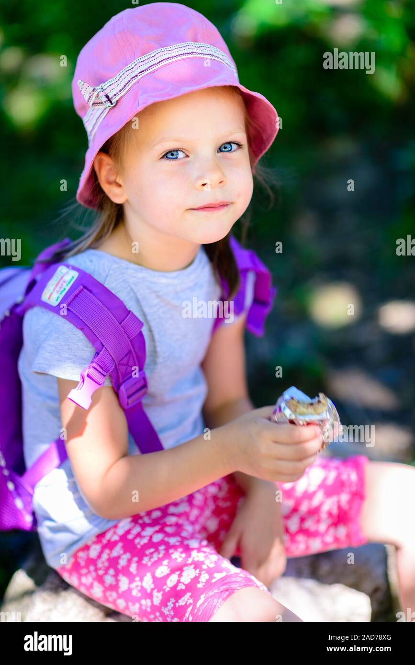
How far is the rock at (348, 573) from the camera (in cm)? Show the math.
Opposite edges: (283, 577), (389, 577)
Physical size ≈ 10.4 cm
Size in the image = 389 - 283 = 106 px
Focal length ≈ 1980 px
Depth = focal length · physical size / size in the image = 1980 · 10.4 / 106 = 194.3 cm
